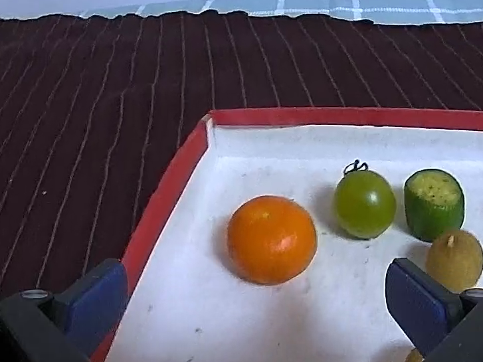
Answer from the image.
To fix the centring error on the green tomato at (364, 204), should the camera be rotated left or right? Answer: right
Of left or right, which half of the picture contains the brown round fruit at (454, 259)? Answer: right
